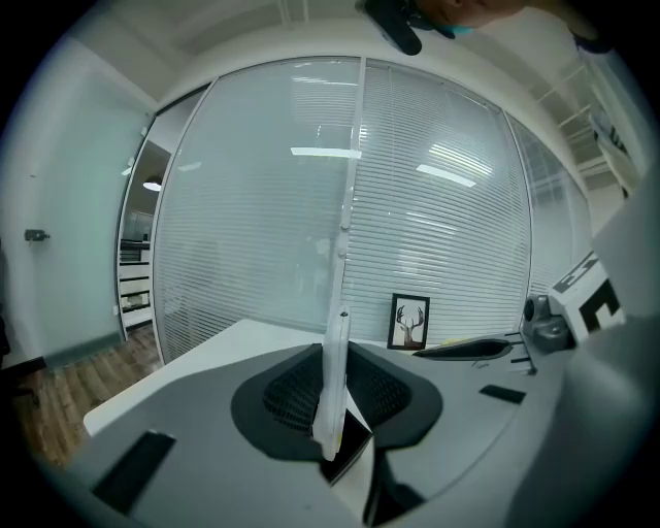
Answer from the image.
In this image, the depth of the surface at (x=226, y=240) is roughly 607 mm.
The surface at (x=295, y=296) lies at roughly 602 mm from the camera.
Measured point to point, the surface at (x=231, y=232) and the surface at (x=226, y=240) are 45 mm apart.
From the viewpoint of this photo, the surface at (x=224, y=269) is 613 mm away.
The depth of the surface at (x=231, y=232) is 604 mm.
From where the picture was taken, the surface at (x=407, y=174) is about 567 mm away.
